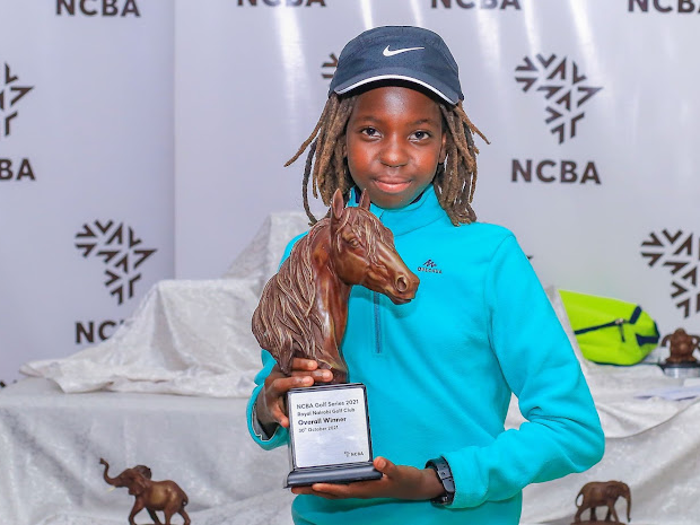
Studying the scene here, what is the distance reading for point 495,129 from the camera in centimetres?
381

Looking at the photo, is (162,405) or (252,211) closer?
(162,405)

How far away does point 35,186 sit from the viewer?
406 centimetres

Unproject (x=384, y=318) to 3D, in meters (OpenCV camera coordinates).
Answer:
(0.04, 0.06, 1.18)

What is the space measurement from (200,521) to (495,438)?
177 centimetres

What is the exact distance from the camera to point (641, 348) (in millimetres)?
3487

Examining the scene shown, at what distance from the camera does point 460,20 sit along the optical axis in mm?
3763

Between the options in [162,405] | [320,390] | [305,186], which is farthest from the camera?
[162,405]

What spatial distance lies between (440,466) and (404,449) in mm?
86

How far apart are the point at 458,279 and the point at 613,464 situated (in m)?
1.90

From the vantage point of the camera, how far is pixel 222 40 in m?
3.78

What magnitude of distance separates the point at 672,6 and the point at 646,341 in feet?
4.06

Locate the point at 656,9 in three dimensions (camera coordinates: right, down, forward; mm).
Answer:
(1120, -925, 3727)

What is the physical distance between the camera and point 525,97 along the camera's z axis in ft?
12.5

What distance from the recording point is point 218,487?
2.86m

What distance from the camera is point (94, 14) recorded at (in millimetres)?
4020

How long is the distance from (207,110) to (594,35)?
1448 millimetres

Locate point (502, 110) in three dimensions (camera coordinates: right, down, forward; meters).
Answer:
(0.57, -0.57, 3.80)

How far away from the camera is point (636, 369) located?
11.1 ft

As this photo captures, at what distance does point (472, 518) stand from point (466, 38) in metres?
2.85

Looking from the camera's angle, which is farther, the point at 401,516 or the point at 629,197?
the point at 629,197

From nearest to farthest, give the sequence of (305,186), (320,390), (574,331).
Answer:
(320,390)
(305,186)
(574,331)

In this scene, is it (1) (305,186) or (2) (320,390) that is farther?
(1) (305,186)
